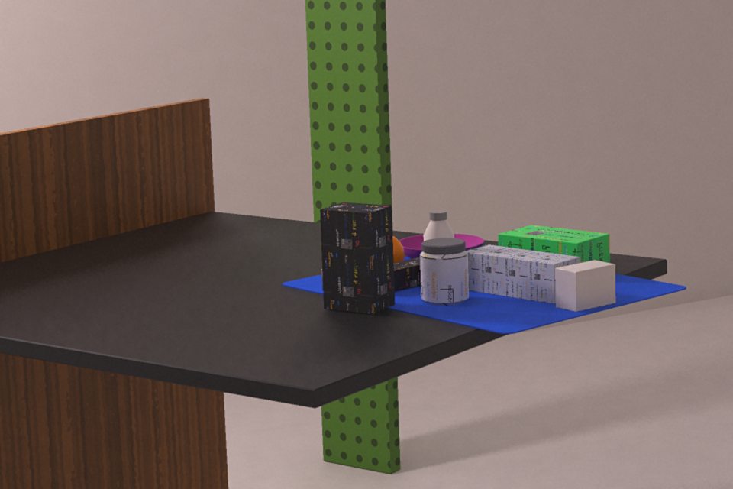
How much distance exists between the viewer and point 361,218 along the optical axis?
320.6cm

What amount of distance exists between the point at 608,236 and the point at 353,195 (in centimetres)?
147.9

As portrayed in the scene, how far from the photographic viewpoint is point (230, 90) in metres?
5.729

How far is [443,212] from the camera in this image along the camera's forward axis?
11.064 feet

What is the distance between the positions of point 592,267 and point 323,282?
0.438 meters

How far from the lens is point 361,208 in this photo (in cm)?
323.4

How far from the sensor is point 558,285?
321.8 cm

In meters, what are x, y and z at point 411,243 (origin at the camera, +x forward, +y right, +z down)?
(3.668, 0.082, -0.002)

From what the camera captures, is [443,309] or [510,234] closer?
[443,309]

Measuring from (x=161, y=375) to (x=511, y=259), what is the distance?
2.168ft

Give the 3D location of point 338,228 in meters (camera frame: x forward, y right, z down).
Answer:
(3.232, -0.045, -0.027)

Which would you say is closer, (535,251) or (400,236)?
(535,251)

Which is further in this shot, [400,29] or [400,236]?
[400,29]

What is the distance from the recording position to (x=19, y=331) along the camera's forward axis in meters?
3.204

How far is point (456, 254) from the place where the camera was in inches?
128.32

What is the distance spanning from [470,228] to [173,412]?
7.186 feet

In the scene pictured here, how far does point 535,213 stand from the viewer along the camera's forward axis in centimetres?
633.9
